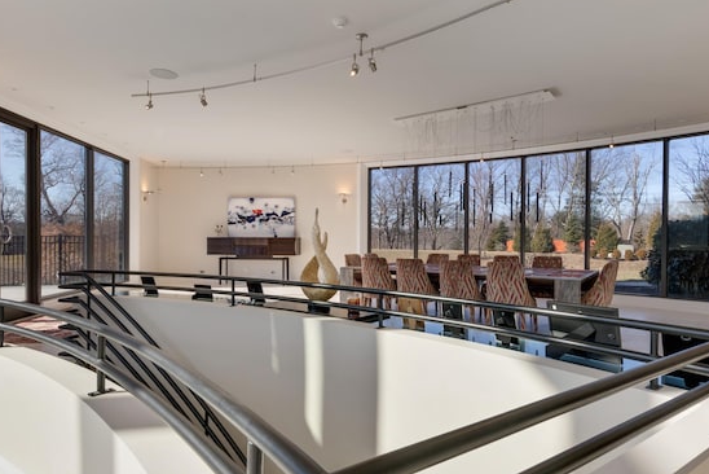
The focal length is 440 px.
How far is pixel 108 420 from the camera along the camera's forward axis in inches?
66.3

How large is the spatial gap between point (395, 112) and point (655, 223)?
4.80m

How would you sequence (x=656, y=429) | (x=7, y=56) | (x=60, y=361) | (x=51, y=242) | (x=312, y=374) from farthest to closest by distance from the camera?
(x=51, y=242), (x=7, y=56), (x=312, y=374), (x=60, y=361), (x=656, y=429)

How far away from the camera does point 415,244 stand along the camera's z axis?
984cm

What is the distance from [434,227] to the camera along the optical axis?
967cm

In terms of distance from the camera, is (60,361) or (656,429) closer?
(656,429)

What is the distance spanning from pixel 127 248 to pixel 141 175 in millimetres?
1703

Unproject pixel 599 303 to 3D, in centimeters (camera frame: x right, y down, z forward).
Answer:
(268, 73, 482)

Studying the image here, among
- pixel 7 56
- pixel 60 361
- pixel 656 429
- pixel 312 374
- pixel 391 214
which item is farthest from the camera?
pixel 391 214

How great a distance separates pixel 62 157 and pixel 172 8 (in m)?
5.07

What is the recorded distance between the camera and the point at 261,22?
3655mm

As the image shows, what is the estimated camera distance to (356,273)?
20.3 ft

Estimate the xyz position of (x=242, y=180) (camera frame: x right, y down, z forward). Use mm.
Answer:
(-2765, -1387, 10974)

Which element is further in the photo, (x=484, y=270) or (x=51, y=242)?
(x=51, y=242)

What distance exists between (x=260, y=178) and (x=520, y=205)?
6.07m

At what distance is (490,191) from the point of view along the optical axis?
910 centimetres

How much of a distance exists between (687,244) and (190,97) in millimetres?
7711

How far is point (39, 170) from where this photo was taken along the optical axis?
21.0 feet

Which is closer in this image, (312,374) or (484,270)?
(312,374)

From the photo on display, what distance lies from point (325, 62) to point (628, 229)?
241 inches

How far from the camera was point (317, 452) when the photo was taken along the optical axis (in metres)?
3.50

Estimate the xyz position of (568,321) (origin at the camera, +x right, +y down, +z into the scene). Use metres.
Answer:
(1.29, 0.51, 2.65)

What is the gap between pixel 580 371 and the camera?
2078 mm
